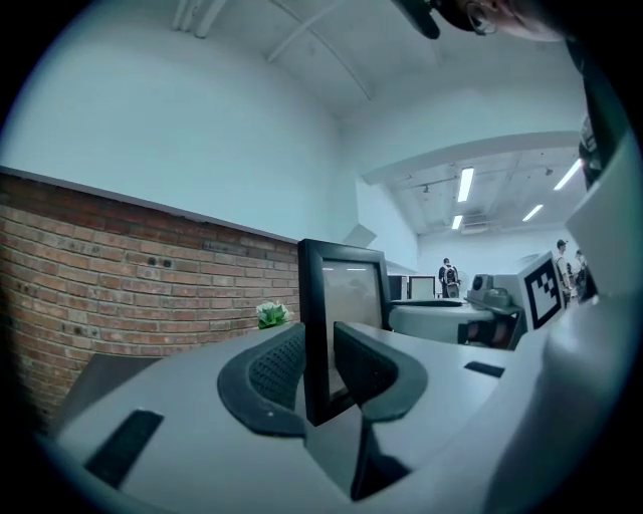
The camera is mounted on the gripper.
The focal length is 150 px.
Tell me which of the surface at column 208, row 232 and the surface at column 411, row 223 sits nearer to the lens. Of the surface at column 208, row 232 and the surface at column 411, row 223, the shallower in depth is the surface at column 208, row 232.
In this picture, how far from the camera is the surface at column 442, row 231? The surface at column 442, row 231 is at a depth of 415.9 centimetres.
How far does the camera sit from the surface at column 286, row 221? The camera is separated from the surface at column 286, row 221 by 90.7 centimetres.
